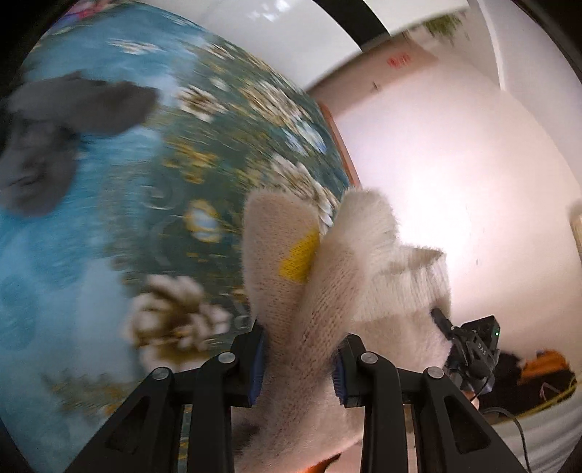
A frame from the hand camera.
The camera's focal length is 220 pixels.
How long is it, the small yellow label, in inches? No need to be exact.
About 1 in.
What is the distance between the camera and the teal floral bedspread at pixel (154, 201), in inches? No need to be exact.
Around 12 in.
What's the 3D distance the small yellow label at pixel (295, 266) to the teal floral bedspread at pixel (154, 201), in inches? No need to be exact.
It's about 13 in.
